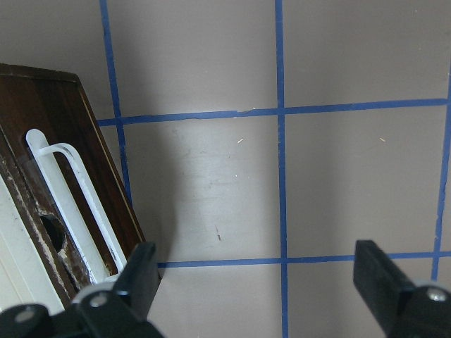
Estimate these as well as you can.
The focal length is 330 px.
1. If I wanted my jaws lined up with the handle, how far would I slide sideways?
Left: 8.0 inches.
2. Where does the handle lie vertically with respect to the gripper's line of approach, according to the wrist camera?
Up: 0.8 inches.
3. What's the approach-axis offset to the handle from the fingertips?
Approx. 6.7 inches.
